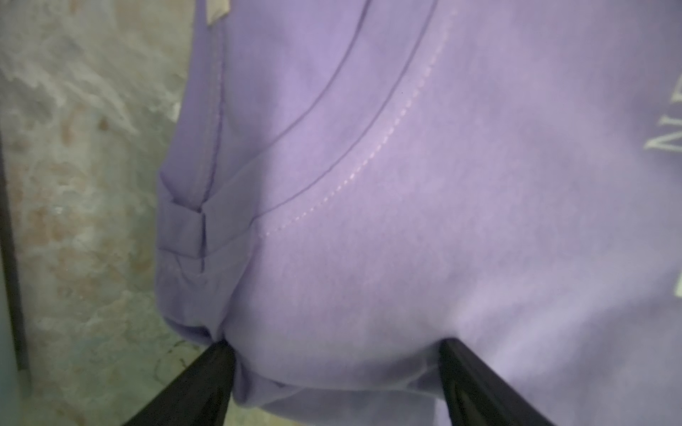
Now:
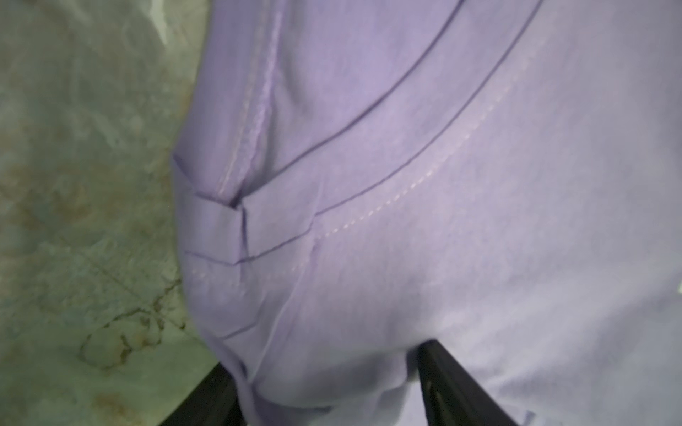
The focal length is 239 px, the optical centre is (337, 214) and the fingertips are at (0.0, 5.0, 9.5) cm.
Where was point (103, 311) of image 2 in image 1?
[166, 339]
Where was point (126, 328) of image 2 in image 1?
[183, 353]
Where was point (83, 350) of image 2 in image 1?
[156, 371]
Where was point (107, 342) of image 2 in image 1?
[171, 364]
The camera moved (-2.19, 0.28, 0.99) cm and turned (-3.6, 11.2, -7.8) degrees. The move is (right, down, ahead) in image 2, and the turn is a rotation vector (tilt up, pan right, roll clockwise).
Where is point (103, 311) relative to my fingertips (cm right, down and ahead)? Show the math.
Match in image 1: (166, 339)
Lens distortion: small
Corrected for the turn = (166, 339) rotated by (3.6, -11.2, 7.8) degrees = (72, 311)
Parallax in x = 72 - 103 = -31 px
Pixels from centre = 72 - 337 = -265 px
Depth = (focal length * move right - pixels from centre * move ahead) / parallax = (239 * (-2.19) - (-265) * 0.99) / (-31) = (-523.41 - (-262.35)) / (-31) = -261.06 / (-31) = 8.4 cm
Right of the camera ≈ -8.3 cm
Down from the camera ≈ 3.2 cm
Offset = (right, down, depth) - fingertips = (-8.3, 3.2, 8.4) - (0.0, 5.0, 9.5) = (-8.3, -1.8, -1.1) cm
Is that point where the fingertips would close? no
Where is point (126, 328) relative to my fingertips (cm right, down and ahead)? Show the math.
Match in image 1: (183, 353)
Lens distortion: small
Corrected for the turn = (183, 353) rotated by (3.6, -11.2, 7.8) degrees = (93, 327)
Parallax in x = 93 - 126 = -33 px
Pixels from centre = 93 - 337 = -244 px
Depth = (focal length * move right - pixels from centre * move ahead) / parallax = (239 * (-2.19) - (-244) * 0.99) / (-33) = (-523.41 - (-241.56)) / (-33) = -281.85 / (-33) = 8.5 cm
Right of the camera ≈ -7.6 cm
Down from the camera ≈ 3.8 cm
Offset = (right, down, depth) - fingertips = (-7.6, 3.8, 8.5) - (0.0, 5.0, 9.5) = (-7.6, -1.2, -1.0) cm
Is that point where the fingertips would close? no
